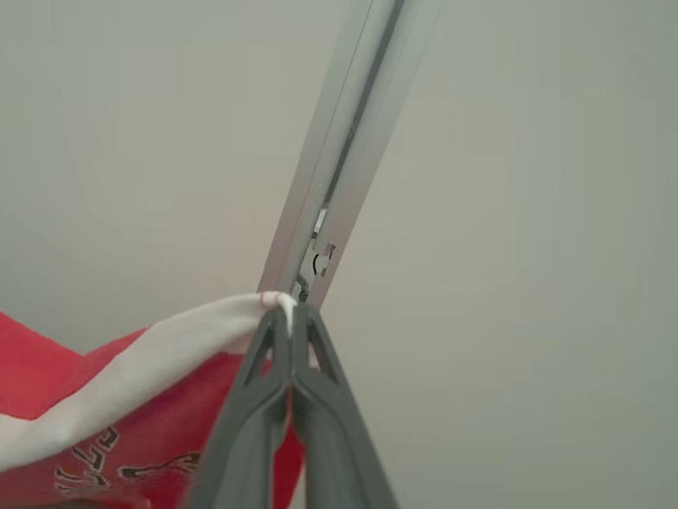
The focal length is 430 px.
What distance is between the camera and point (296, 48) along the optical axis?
43.2 cm

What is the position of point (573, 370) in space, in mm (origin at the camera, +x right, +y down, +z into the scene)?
(215, 107, 416)

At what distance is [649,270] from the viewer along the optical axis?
0.39 meters

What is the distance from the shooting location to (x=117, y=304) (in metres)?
0.52

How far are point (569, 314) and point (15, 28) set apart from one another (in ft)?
2.30

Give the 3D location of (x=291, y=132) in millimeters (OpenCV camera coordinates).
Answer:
(-51, -126, 445)

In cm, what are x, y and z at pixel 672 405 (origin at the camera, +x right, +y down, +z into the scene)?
(29.2, 13.3, 39.9)

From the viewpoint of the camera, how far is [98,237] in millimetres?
509

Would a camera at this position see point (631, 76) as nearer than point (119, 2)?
Yes

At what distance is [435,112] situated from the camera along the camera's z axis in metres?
0.42

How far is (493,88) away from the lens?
0.40 m

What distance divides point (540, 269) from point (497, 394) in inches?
5.06

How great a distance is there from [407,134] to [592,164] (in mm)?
158

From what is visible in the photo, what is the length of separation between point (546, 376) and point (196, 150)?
426 millimetres

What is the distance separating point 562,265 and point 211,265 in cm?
35.5

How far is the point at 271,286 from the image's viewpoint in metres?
0.47

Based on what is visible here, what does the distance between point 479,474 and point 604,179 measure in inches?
12.10

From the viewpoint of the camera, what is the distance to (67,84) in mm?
489

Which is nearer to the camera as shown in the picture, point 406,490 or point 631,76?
point 631,76

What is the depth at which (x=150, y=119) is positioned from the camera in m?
0.47

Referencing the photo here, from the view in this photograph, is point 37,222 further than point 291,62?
Yes
